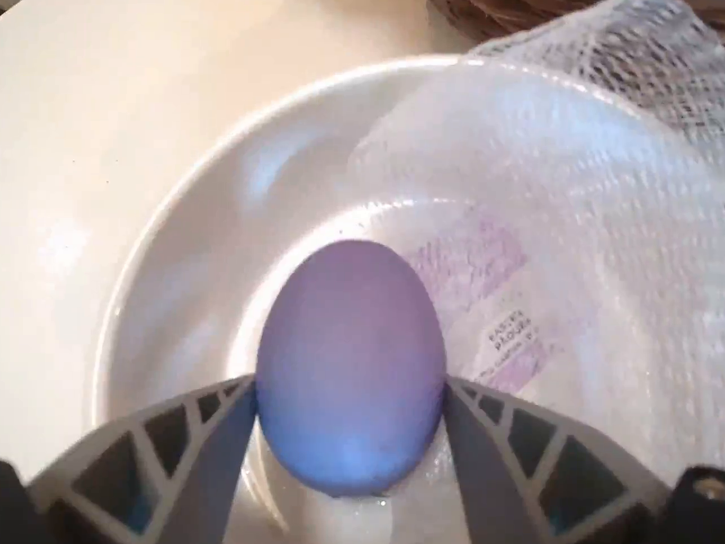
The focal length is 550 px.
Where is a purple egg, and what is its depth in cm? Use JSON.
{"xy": [349, 354], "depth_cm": 11.3}
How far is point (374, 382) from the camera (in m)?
0.113
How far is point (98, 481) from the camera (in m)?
0.083
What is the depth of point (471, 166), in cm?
13.9
